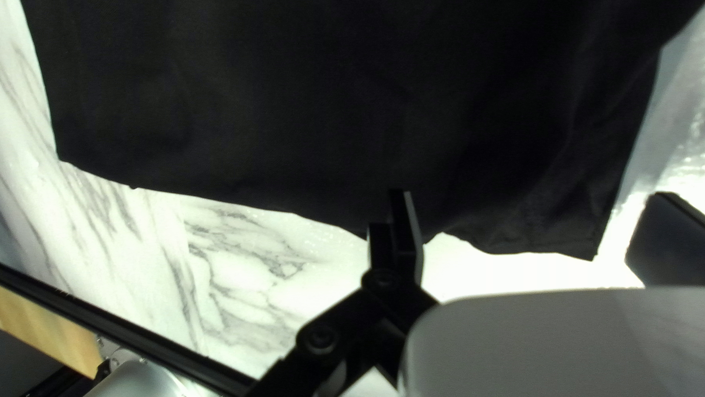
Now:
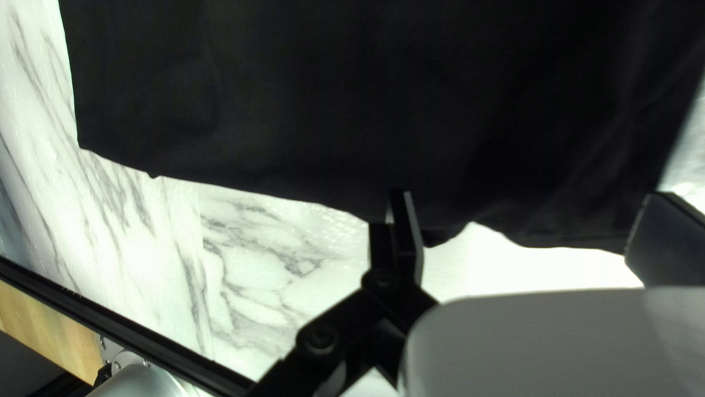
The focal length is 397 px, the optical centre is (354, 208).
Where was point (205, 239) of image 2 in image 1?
[190, 244]
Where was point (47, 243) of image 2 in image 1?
[37, 248]
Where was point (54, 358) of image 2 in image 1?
[54, 355]
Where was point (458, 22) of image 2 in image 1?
[418, 41]
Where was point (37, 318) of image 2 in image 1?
[34, 318]
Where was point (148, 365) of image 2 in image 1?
[144, 362]
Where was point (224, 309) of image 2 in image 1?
[214, 309]
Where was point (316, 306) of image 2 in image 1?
[301, 306]
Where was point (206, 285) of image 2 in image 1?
[195, 287]
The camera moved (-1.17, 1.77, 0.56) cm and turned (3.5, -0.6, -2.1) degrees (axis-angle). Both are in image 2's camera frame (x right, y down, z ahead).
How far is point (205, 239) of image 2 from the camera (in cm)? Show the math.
Same point in image 1: (190, 244)
Lens distortion: small
Corrected for the turn = (190, 244) rotated by (-3.5, 0.6, 2.1) degrees = (192, 262)
Shift in y = 262 - 239 = 23 px
Pixels from centre = 262 - 208 = 54 px
Depth = (focal length * move down - pixels from centre * move ahead) / shift = (397 * 1.77 - 54 * 0.56) / 23 = (702.69 - 30.24) / 23 = 672.45 / 23 = 29.2 cm
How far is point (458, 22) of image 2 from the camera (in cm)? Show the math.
Same point in image 1: (418, 41)
Lens distortion: small
Corrected for the turn = (418, 41) rotated by (-3.5, 0.6, 2.1) degrees = (426, 71)
Shift in y = 71 - 22 = 49 px
Pixels from centre = 71 - 208 = -137 px
Depth = (focal length * move down - pixels from centre * move ahead) / shift = (397 * 1.77 - (-137) * 0.56) / 49 = (702.69 - (-76.72)) / 49 = 779.41 / 49 = 15.9 cm
